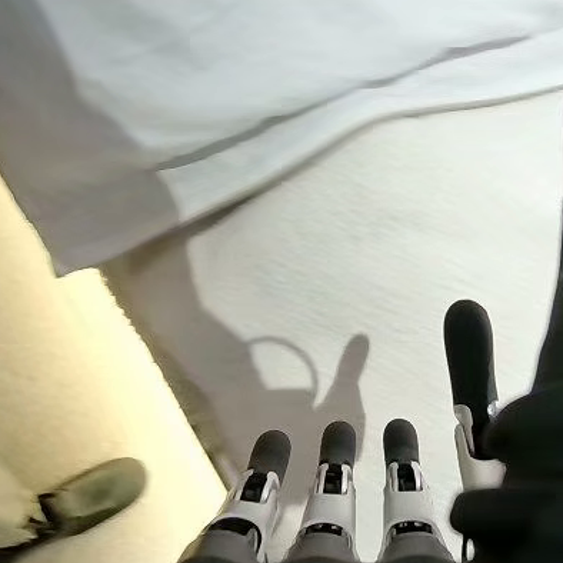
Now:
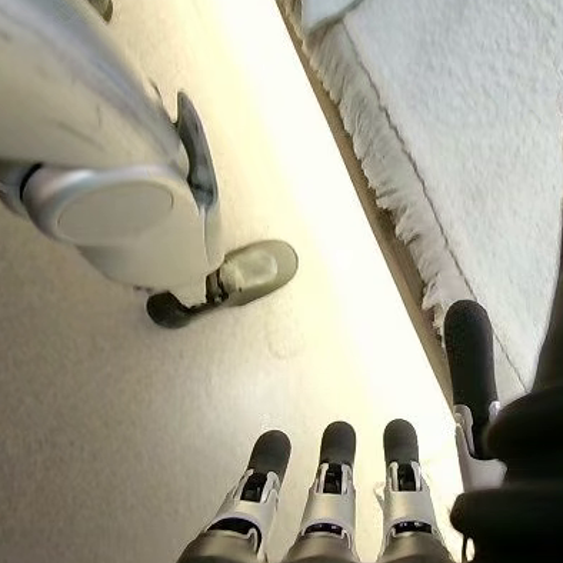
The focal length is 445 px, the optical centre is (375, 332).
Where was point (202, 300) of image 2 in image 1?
[31, 537]
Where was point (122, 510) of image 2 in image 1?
out of view
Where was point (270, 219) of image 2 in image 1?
[119, 437]
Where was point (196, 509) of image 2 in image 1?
out of view
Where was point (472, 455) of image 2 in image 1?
on the gripper
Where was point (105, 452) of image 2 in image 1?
out of view
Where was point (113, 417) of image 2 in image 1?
out of view
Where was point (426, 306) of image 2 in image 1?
hidden
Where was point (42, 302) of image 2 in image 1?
out of view
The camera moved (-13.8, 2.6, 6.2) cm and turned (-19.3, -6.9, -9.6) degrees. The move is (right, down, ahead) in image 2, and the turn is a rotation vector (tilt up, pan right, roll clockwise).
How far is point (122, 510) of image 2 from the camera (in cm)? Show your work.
Match in image 1: out of view, so can't triangulate
Estimated depth ~ 58.2 cm
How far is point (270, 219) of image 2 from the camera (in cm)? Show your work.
Match in image 1: (119, 437)
Lens distortion: small
Without the rotation = (119, 437) rotated by (19.3, 6.9, 9.6) degrees = (187, 247)
Shift in x = 187 - 270 = -83 px
Pixels from centre = 187 - 375 = -188 px
Depth = (focal length * move right - pixels from centre * move ahead) / shift = (445 * (-13.8) - (-188) * 6.2) / (-83) = (-6141 - (-1165.6)) / (-83) = -4975.4 / (-83) = 59.9 cm
